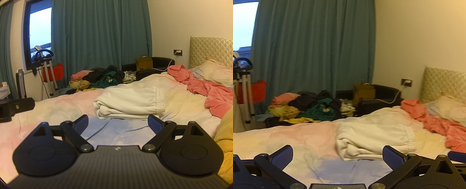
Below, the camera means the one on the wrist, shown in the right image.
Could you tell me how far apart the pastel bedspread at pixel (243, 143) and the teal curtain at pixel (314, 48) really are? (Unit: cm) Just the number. 155.3
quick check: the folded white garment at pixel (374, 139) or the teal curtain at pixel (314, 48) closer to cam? folded white garment
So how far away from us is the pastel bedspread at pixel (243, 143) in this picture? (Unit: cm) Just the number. 48.5
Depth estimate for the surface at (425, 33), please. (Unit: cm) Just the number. 139.6
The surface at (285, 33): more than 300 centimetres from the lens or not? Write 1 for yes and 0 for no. 0
